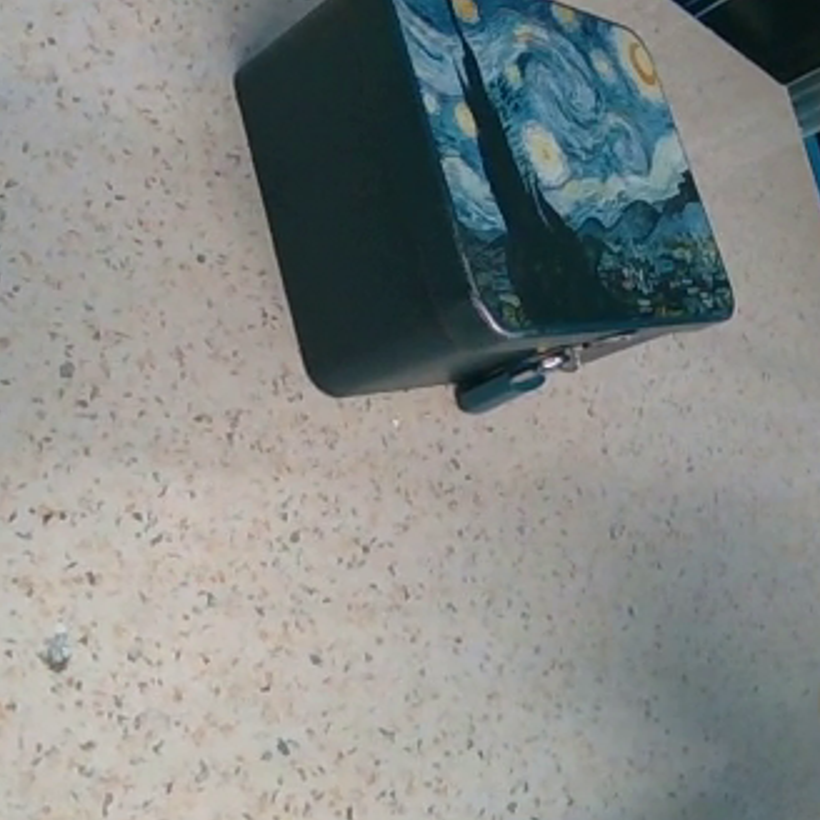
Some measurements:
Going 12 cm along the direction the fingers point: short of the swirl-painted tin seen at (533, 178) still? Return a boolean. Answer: true
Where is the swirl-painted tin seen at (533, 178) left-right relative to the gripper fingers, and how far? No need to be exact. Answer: Something like 6 cm right.
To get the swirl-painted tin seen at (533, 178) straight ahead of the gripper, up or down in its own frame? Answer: It's down.
